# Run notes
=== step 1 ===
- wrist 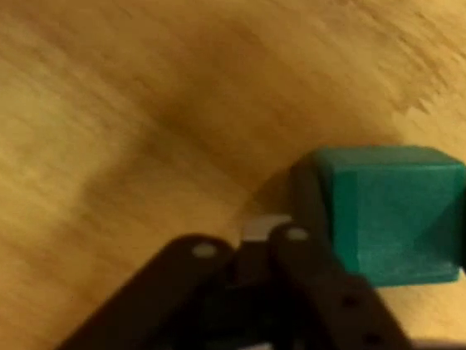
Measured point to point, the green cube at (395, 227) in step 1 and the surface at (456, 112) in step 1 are 4.8 centimetres apart.
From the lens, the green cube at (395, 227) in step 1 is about 14.9 centimetres away.
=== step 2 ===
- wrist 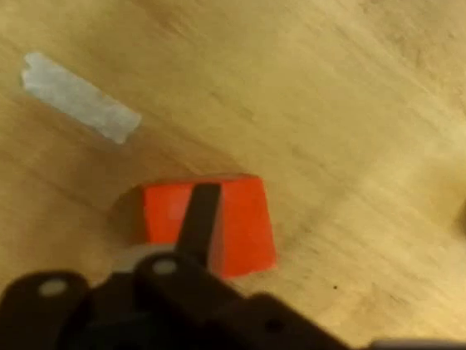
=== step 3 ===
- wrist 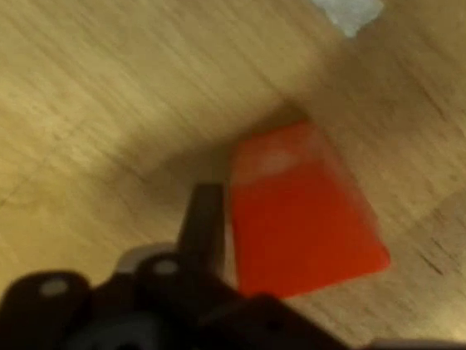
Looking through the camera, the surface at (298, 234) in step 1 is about 12.5 centimetres away.
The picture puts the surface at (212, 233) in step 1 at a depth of 17.2 centimetres.
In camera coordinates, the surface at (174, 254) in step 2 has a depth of 12.0 centimetres.
